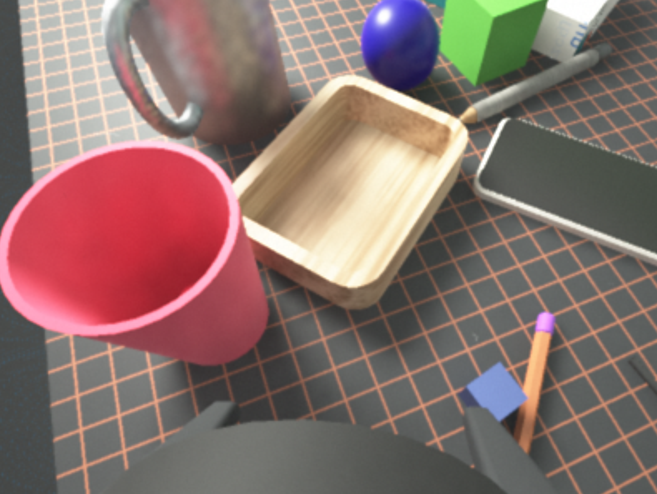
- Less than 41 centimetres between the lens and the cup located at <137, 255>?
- yep
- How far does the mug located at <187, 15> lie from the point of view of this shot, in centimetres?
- about 21.6 centimetres
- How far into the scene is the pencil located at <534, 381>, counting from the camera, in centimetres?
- about 16.9 centimetres
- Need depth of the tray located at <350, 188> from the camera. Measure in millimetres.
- about 251 millimetres
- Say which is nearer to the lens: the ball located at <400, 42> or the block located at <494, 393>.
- the block
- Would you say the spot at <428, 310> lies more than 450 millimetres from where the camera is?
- nope
